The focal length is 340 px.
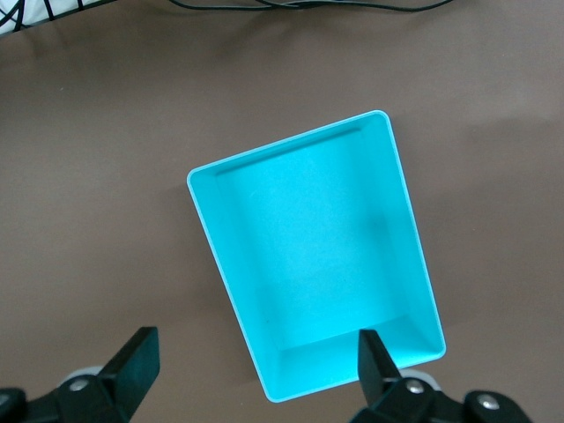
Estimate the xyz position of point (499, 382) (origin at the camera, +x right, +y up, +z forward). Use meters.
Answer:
(0.346, -0.274, 0.544)

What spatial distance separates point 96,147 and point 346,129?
356 mm

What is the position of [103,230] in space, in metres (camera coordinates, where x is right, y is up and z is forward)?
(-0.270, -0.026, 0.508)

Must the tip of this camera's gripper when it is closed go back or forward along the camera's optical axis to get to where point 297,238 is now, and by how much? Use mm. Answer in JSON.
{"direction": "forward", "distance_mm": 342}

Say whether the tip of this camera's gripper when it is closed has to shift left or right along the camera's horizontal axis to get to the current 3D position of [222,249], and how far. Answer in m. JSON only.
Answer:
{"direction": "left", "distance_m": 0.066}

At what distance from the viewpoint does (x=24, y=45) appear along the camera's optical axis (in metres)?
0.464

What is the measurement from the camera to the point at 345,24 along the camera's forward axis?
17.89 inches

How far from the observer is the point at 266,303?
52.5cm

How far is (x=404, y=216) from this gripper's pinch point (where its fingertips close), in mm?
299

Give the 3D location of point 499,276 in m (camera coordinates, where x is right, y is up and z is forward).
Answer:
(0.326, -0.096, 0.512)

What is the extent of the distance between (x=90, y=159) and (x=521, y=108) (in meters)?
0.615

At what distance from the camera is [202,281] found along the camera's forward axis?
0.520 meters

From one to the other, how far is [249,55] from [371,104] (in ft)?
0.591

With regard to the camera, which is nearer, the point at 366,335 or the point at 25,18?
the point at 366,335

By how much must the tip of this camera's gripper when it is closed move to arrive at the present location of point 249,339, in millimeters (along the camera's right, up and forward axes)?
(-32, -101, 267)

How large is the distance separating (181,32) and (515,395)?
0.750 m

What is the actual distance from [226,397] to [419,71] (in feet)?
1.890

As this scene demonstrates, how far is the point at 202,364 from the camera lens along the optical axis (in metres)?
0.544

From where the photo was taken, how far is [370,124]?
1.411ft

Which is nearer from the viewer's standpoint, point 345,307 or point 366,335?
point 366,335

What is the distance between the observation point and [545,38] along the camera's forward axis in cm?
45.5

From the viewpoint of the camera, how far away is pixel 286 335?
534 mm

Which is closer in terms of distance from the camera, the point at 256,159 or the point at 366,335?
the point at 366,335

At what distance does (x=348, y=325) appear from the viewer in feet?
1.730

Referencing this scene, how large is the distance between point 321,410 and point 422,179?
1.323 ft
